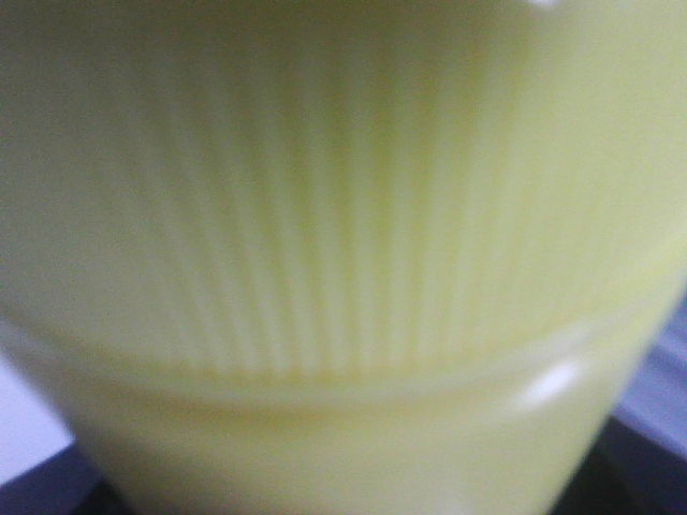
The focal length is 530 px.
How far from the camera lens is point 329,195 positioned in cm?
12.6

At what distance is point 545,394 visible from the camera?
0.160m

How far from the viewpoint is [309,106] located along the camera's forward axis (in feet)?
0.383

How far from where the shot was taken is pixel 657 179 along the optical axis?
0.144 metres

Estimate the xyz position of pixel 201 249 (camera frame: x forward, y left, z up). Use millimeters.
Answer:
(129, 34, -1)

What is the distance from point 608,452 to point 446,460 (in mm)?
24

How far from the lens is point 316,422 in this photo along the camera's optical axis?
0.094 meters

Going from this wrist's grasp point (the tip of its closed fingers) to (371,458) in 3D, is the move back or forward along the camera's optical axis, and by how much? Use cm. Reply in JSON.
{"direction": "back", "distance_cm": 2.4}

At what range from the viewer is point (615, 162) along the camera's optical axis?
0.443 feet

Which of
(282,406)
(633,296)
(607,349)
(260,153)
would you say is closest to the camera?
(282,406)

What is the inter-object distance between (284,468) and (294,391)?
2.1 centimetres

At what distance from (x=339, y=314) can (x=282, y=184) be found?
0.034m

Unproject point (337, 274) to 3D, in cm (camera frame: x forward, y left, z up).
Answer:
(12.5, 0.1, -0.7)

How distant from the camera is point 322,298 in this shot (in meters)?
0.127

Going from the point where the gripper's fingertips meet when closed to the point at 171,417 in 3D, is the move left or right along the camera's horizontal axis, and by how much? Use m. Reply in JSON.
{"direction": "left", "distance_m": 0.039}

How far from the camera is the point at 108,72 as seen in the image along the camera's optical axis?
0.314ft

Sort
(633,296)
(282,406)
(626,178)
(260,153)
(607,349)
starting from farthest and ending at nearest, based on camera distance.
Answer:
(633,296), (607,349), (626,178), (260,153), (282,406)

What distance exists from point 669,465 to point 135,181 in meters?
0.112

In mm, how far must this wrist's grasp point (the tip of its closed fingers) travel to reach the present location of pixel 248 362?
33

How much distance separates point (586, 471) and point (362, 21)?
0.312 feet

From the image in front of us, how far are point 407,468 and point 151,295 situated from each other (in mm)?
84

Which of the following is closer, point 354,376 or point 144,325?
point 354,376

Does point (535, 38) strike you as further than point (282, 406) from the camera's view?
Yes

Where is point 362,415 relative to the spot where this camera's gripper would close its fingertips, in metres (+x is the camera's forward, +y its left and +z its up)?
(0.000, -0.002, -0.006)

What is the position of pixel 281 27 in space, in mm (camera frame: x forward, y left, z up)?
(111, 12, 46)

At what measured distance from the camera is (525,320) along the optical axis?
0.148 metres

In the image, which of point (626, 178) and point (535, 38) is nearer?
point (535, 38)
